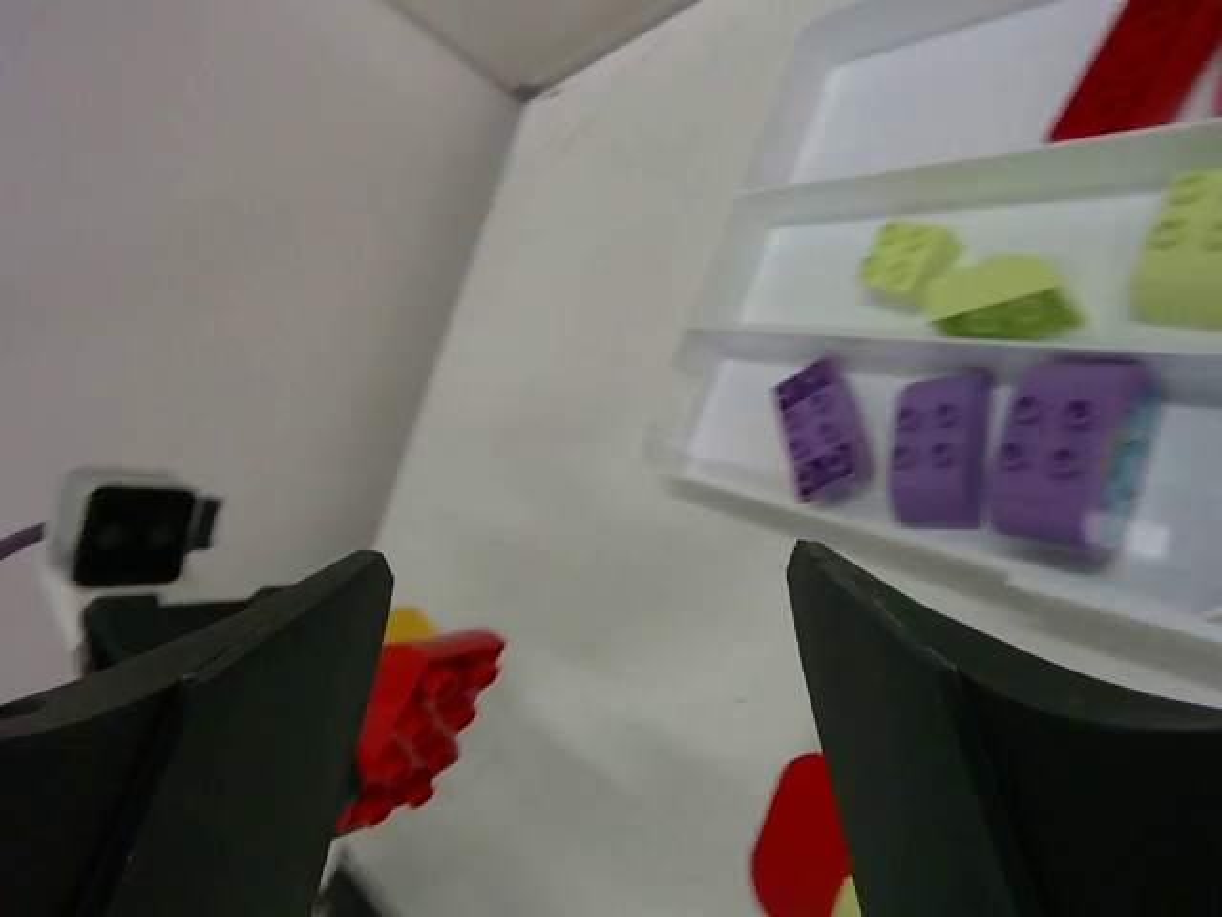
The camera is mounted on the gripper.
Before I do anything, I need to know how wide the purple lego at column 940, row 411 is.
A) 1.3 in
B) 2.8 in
A) 1.3 in
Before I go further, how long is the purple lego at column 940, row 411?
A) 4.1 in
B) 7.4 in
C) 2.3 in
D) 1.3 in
C) 2.3 in
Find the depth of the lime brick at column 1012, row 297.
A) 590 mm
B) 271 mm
B) 271 mm
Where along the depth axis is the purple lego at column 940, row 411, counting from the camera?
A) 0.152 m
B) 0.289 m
B) 0.289 m
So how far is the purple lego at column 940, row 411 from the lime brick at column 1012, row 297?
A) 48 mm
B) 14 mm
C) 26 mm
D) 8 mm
A) 48 mm
